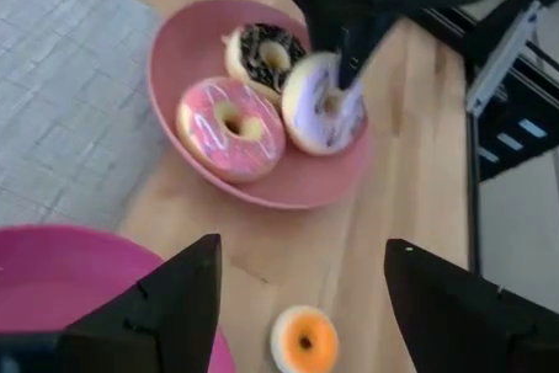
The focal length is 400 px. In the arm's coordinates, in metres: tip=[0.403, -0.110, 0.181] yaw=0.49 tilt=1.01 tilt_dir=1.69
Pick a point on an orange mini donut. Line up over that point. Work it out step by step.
Orange mini donut: pixel (303, 336)
Spot straight below the gripper: (140, 354)
Offset right in the picture ≈ 0.104 m
Offset up in the picture ≈ 0.016 m
Picture right, in the arm's axes = (cos(yaw), sin(yaw)) = (cos(0.49), sin(0.49)) = (0.882, 0.471)
Picture up, in the arm's axes = (-sin(yaw), cos(yaw)) = (-0.471, 0.882)
Move = offset right × picture right + offset up × picture up = 0.104 × (0.882, 0.471) + 0.016 × (-0.471, 0.882) = (0.084, 0.063) m
Target = tip + move = (0.403, -0.110) + (0.084, 0.063) = (0.487, -0.047) m
Length of the move = √(0.084² + 0.063²) = 0.105 m
Lined up to begin with (within 0.02 m)? 0.105 ≥ 0.02, so no
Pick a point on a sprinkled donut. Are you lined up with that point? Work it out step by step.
Sprinkled donut: pixel (229, 126)
Spot straight below the gripper: (140, 354)
Offset right in the picture ≈ 0.026 m
Offset up in the picture ≈ 0.156 m
Picture right, in the arm's axes = (cos(yaw), sin(yaw)) = (cos(0.49), sin(0.49)) = (0.882, 0.471)
Picture up, in the arm's axes = (-sin(yaw), cos(yaw)) = (-0.471, 0.882)
Move = offset right × picture right + offset up × picture up = 0.026 × (0.882, 0.471) + 0.156 × (-0.471, 0.882) = (-0.051, 0.150) m
Target = tip + move = (0.403, -0.110) + (-0.051, 0.150) = (0.352, 0.040) m
Length of the move = √((-0.051)² + 0.150²) = 0.158 m
Lined up (within 0.02 m)? 0.158 ≥ 0.02, so no
